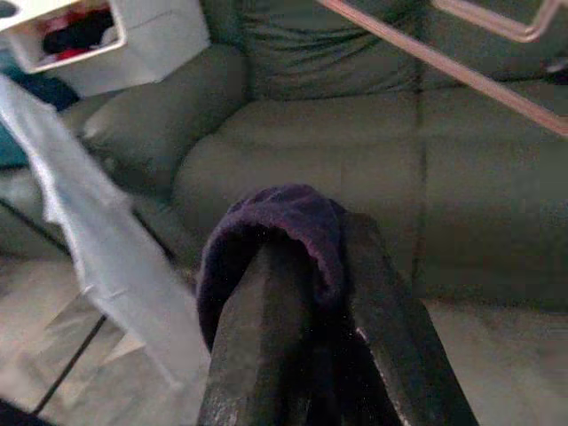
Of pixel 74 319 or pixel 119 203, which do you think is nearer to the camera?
pixel 119 203

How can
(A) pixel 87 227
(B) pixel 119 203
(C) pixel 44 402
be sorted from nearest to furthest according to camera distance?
(A) pixel 87 227, (B) pixel 119 203, (C) pixel 44 402

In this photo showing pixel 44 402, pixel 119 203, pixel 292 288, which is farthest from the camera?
pixel 44 402

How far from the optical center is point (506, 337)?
82.1cm

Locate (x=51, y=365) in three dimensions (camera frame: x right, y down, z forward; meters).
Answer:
(-0.660, 0.424, 0.979)

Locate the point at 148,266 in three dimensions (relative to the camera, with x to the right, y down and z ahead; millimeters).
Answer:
(-260, 101, 658)

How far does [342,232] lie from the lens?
0.254 ft

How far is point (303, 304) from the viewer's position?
0.197 ft

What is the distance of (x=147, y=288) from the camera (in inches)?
24.44

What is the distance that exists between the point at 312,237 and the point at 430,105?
87.5 centimetres

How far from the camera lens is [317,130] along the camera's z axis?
842 mm

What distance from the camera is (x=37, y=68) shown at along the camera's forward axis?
847mm

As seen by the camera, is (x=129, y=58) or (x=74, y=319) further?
(x=74, y=319)

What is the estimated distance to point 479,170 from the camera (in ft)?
2.009

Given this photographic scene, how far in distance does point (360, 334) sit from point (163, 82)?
0.964 meters

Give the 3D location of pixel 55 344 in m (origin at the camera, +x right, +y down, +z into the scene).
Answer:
(-0.678, 0.385, 1.024)

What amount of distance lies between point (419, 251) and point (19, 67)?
100.8 centimetres

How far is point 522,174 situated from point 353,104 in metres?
0.454

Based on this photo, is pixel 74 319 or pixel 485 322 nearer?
pixel 485 322

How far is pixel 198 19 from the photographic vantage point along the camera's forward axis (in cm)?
100.7

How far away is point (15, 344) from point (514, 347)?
53.21 inches

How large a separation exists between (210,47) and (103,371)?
0.959 meters

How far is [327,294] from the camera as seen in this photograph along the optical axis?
0.208 feet
